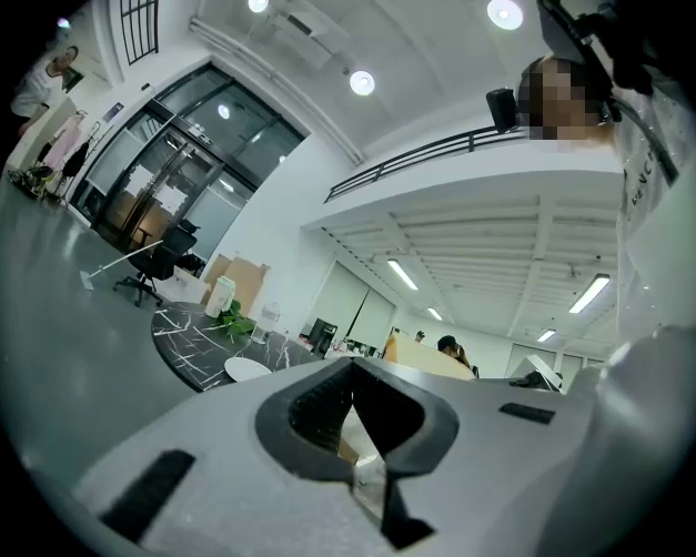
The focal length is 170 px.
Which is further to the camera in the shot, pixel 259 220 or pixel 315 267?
pixel 315 267

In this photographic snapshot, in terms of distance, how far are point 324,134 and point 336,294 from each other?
167.23 inches

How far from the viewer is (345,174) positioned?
404.4 centimetres

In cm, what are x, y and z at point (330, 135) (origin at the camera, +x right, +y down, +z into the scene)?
(-46.3, -364.7, 350.2)

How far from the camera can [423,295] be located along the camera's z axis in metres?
4.51

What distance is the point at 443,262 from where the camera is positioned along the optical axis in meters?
2.86

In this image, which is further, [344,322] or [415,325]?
[415,325]

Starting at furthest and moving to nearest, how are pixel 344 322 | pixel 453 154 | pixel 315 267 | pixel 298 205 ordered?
pixel 344 322 > pixel 315 267 > pixel 298 205 > pixel 453 154

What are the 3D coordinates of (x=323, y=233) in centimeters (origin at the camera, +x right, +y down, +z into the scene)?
(-58.5, -107.7, 390.6)

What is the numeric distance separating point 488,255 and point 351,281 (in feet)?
11.24

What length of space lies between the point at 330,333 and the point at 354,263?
1981 millimetres

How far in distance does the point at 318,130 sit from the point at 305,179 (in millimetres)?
1441

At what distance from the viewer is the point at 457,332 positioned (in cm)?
497.6

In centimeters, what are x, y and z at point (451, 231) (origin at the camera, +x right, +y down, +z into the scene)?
(145.5, -66.7, 209.7)

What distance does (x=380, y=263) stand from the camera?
4225 millimetres

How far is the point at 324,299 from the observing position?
431.7cm

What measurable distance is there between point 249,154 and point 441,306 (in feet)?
20.27

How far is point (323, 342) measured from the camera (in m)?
3.70

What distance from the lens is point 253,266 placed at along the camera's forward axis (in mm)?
2956

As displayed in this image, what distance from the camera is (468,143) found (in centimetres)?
145.3

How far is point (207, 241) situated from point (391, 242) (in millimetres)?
3551

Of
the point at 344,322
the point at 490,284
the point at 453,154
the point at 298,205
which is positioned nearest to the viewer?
the point at 453,154
